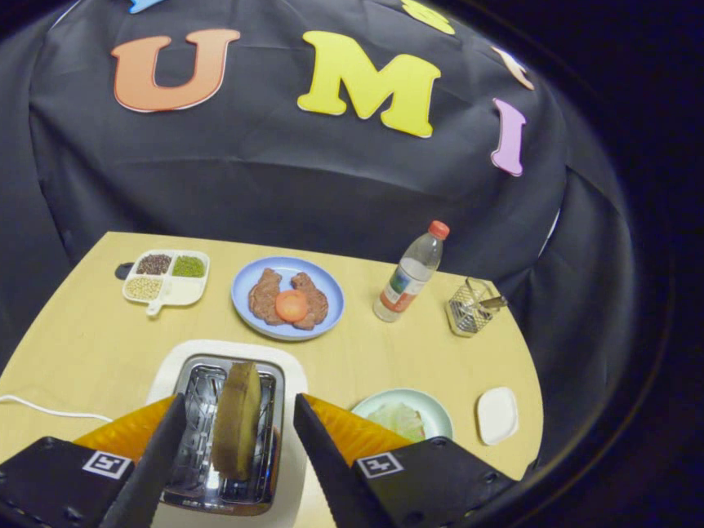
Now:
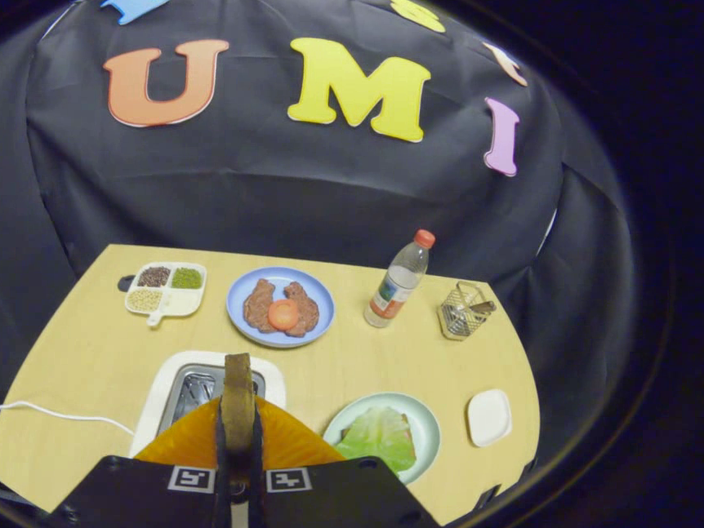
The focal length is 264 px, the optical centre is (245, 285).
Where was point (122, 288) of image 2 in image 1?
[119, 276]
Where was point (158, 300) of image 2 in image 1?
[158, 289]
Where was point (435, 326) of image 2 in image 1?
[444, 322]
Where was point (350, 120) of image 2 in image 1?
[360, 113]
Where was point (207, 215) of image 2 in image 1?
[210, 204]
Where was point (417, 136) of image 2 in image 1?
[426, 132]
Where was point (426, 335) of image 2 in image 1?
[435, 331]
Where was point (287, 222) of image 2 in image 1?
[292, 213]
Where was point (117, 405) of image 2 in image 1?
[113, 401]
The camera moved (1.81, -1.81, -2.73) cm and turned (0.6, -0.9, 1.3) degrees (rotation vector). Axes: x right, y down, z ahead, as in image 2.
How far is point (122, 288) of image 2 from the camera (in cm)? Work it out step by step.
Match in image 1: (119, 276)
Lens distortion: too large to triangulate
Estimated depth ≈ 52.8 cm
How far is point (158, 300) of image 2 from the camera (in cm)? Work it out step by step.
Match in image 1: (158, 289)
Lens distortion: small
With the camera's turn undone = (158, 289) rotated by (-0.6, 0.9, -1.3) degrees = (163, 294)
Parallax in y = 294 − 300 = -6 px, too small to triangulate
Estimated depth ≈ 48.8 cm
